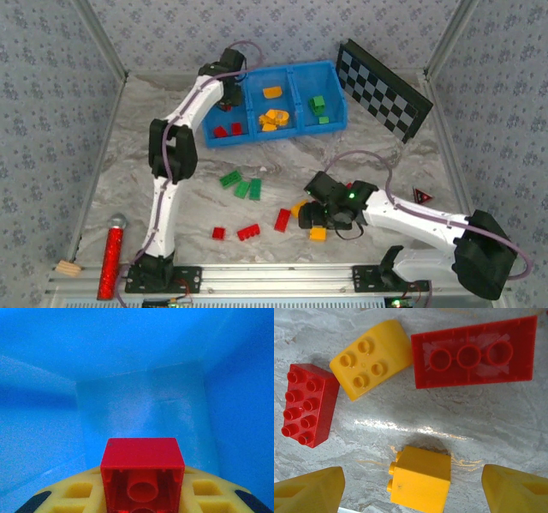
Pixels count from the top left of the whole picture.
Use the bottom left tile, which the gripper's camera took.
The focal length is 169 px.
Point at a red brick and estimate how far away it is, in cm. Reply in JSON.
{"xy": [142, 457], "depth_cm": 6.4}
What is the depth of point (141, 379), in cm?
16.1
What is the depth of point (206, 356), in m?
0.13
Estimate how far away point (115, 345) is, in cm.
10.4
